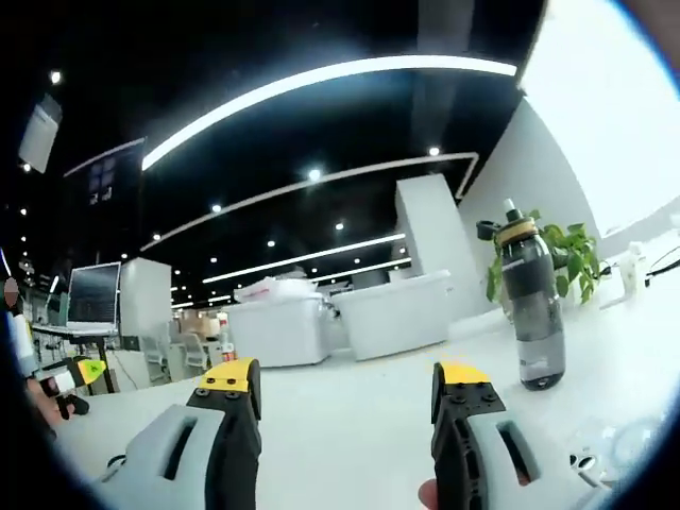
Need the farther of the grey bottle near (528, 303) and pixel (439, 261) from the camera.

Pixel (439, 261)

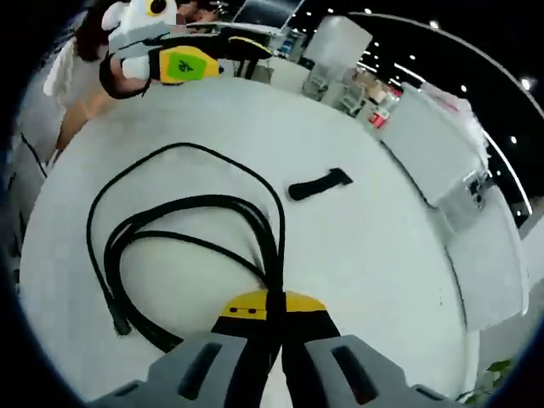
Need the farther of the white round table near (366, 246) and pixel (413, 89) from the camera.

Pixel (413, 89)

